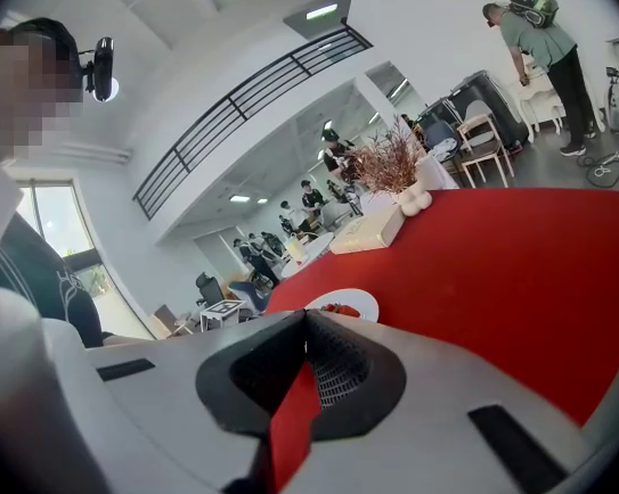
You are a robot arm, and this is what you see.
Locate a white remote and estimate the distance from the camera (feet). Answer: I can't see the white remote here.
